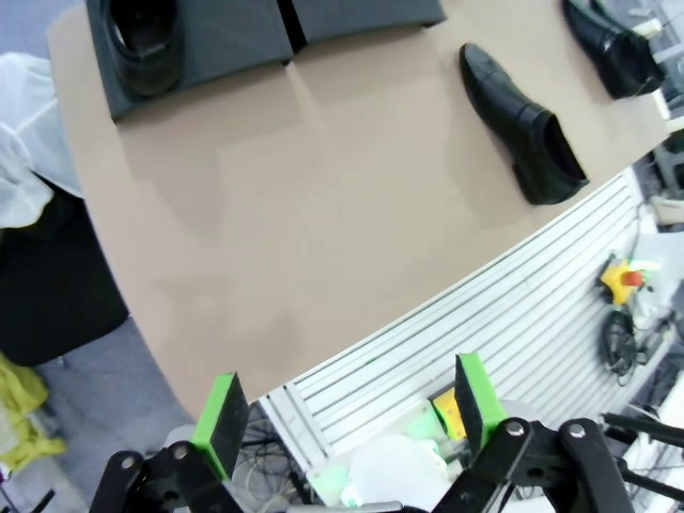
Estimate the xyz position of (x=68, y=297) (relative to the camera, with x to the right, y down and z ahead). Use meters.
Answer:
(-0.675, 0.081, 0.780)

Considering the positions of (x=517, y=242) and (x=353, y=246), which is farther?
(x=517, y=242)

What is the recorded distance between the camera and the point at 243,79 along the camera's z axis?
17.05 inches

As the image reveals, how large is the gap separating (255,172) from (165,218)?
0.118m

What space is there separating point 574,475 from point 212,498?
93mm

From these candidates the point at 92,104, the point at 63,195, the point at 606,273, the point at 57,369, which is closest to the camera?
the point at 92,104

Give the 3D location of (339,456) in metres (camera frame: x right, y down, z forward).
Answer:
(-0.008, 0.317, 0.586)

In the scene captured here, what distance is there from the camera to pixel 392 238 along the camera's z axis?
1.572 ft

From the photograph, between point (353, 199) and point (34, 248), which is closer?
point (353, 199)

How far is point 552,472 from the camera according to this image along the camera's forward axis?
85 mm

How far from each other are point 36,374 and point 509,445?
155.6cm

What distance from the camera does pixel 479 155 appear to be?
20.51 inches

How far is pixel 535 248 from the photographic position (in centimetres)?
71.2

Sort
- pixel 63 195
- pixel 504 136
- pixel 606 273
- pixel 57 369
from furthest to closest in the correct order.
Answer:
pixel 57 369 → pixel 63 195 → pixel 606 273 → pixel 504 136

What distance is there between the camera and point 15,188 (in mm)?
693

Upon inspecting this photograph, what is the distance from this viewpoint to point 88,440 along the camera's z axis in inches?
43.85

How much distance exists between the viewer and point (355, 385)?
1.982 feet

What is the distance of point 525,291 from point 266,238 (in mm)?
521

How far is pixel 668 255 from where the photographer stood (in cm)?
68.0

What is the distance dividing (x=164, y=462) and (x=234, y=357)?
339 mm

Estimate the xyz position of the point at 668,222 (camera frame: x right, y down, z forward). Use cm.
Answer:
(177.9, -22.8, 158.2)

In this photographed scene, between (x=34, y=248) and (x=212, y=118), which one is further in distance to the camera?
(x=34, y=248)

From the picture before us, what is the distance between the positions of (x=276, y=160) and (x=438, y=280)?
25.4cm
